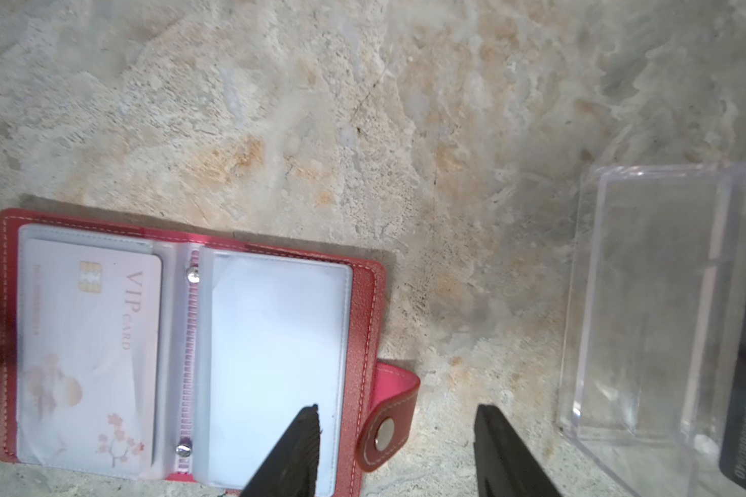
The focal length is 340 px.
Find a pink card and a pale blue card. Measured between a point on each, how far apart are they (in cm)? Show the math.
Pink card: at (90, 351), depth: about 14.5 cm
Pale blue card: at (274, 351), depth: about 14.5 cm
Difference across the image: about 7.8 cm
Depth difference = 14.5 - 14.5 = 0.0 cm
Total distance = sqrt(difference across the image^2 + depth difference^2) = sqrt(7.8^2 + 0.0^2) = 7.8 cm
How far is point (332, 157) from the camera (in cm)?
13.9
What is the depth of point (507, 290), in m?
0.141
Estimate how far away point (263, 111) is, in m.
0.138
